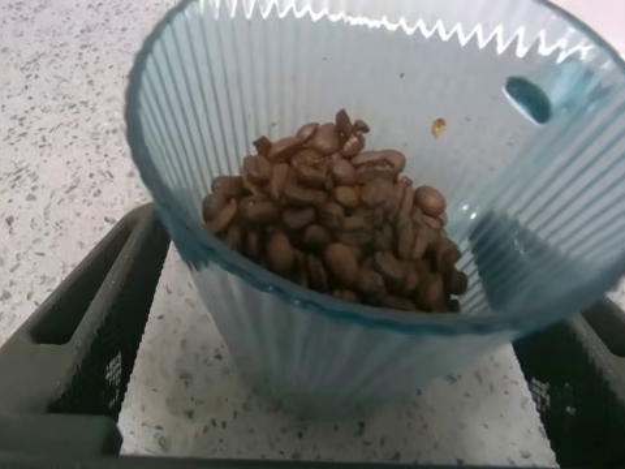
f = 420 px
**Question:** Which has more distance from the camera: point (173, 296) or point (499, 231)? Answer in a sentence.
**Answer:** Of point (499, 231) and point (173, 296), the more remote from the camera is point (173, 296).

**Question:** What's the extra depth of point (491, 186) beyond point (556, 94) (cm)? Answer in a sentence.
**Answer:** The camera's distance to point (491, 186) is greater than its distance to point (556, 94) by 2.1 centimetres.

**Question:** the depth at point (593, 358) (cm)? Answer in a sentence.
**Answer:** The distance from the camera to point (593, 358) is 8.0 centimetres.

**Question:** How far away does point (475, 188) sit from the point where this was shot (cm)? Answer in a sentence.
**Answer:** Looking through the camera, point (475, 188) is about 12.5 centimetres away.

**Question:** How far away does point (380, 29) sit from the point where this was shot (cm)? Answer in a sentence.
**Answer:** From the viewpoint of this photo, point (380, 29) is 11.8 centimetres away.

